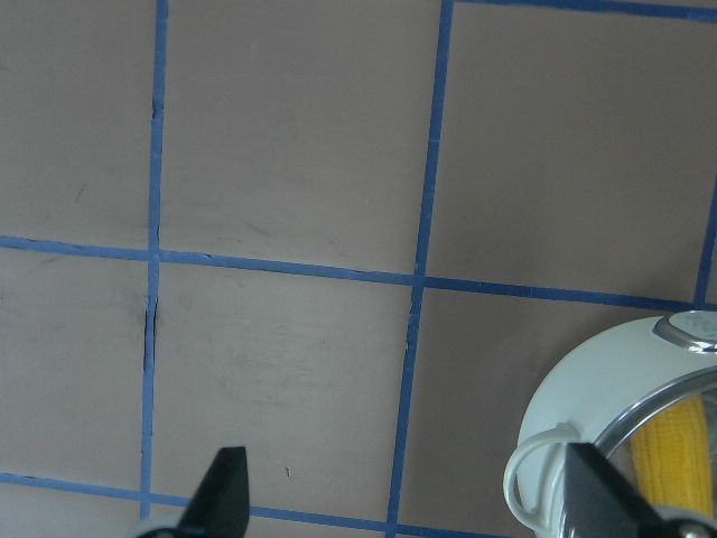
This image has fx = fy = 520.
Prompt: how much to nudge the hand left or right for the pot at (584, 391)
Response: 14.6 centimetres right.

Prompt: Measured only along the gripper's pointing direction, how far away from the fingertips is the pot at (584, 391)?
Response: 20.5 centimetres.

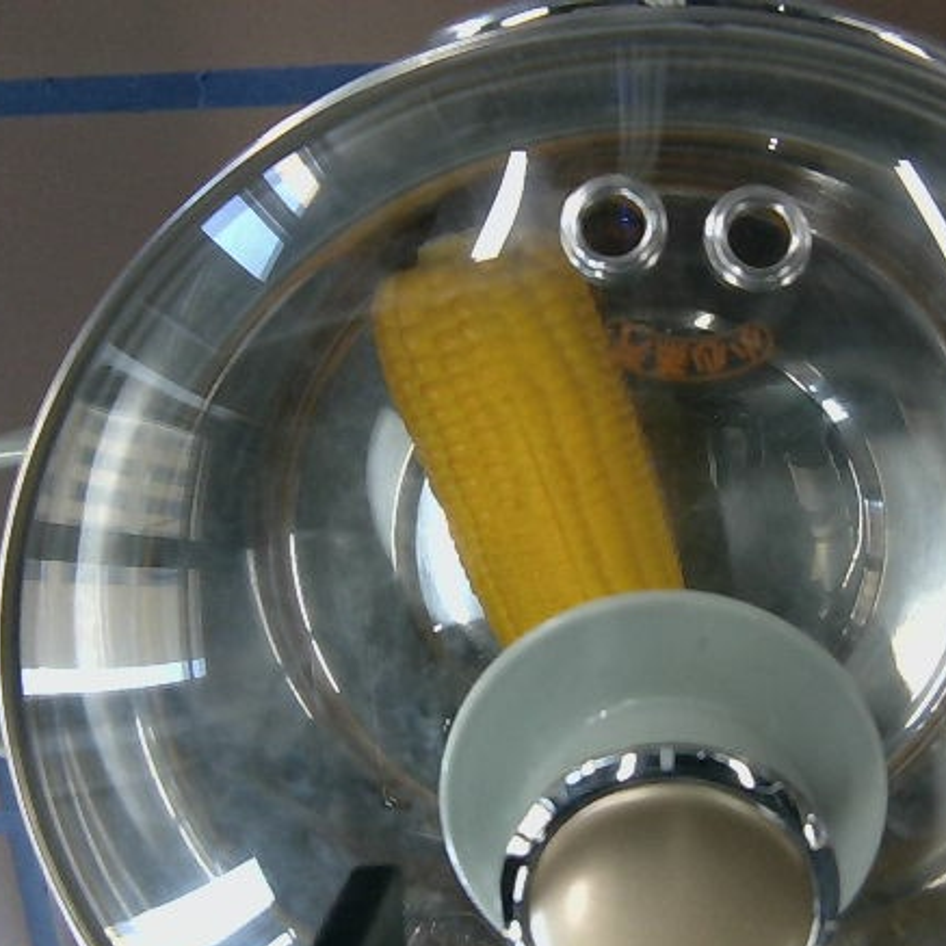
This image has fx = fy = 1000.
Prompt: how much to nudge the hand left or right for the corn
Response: 2.9 centimetres left.

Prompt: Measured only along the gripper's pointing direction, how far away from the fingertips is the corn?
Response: 6.1 centimetres.

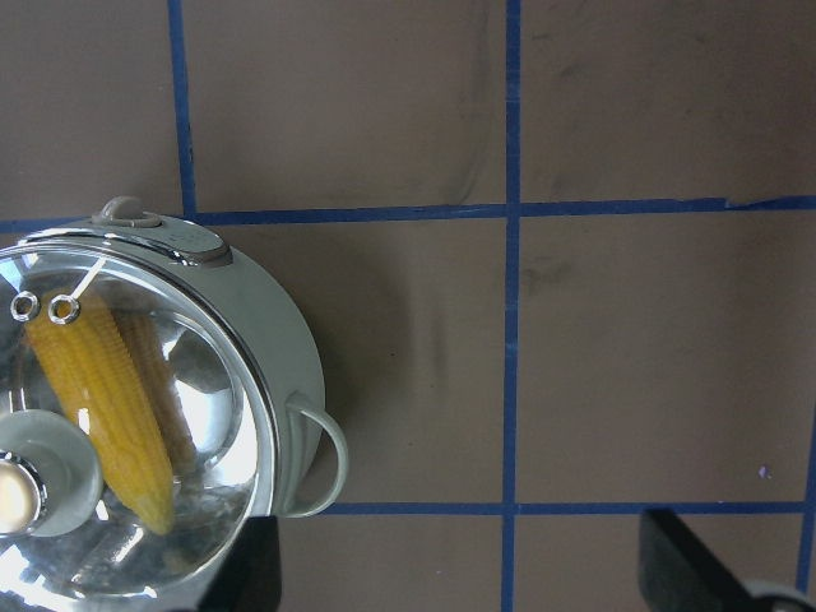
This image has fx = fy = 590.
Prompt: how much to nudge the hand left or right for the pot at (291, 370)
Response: 8.6 centimetres left.

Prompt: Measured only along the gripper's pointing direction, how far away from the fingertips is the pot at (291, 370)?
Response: 20.4 centimetres.

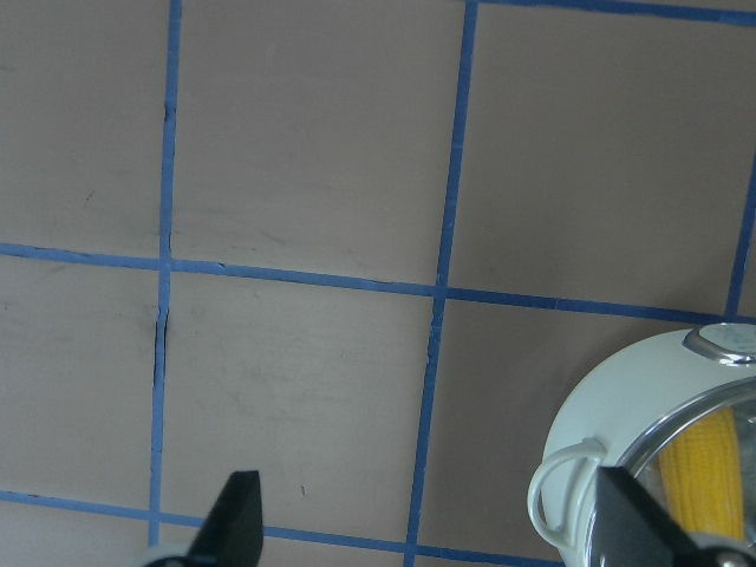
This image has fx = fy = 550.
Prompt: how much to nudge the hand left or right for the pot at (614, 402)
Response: 14.9 centimetres right.

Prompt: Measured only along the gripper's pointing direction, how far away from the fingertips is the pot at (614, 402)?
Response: 21.3 centimetres.

